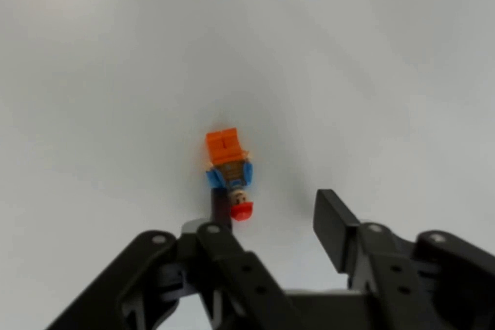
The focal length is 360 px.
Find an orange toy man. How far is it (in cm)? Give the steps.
Pixel: (230, 170)
Edges: (206, 174), (252, 174)
Size in pixels = 252 - 206 = 46 px
Real size: about 2.2 cm
Distance from the camera = focal length * real size / size in pixels = 360 * 2.2 / 46 = 17.2 cm
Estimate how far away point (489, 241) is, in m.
0.183
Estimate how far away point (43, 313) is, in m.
0.162
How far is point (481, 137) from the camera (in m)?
0.193
